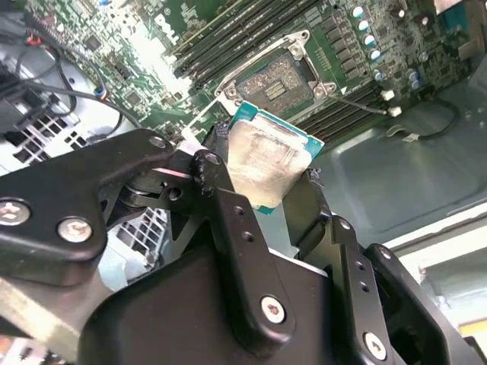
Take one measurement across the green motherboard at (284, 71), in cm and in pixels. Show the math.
Actual size ≈ 34.6 cm
Endpoints: (100, 71), (468, 71)
Size in the image = 468 − 100 = 368 px
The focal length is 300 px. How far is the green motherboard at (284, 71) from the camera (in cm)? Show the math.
Depth = focal length × actual size ÷ size in the image = 300 × 34.6 ÷ 368 = 28.2 cm
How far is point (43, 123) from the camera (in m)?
0.299
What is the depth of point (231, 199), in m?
0.090
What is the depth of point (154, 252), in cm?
34.9
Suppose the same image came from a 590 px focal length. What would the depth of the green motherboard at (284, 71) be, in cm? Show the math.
Depth = focal length × actual size ÷ size in the image = 590 × 34.6 ÷ 368 = 55.5 cm
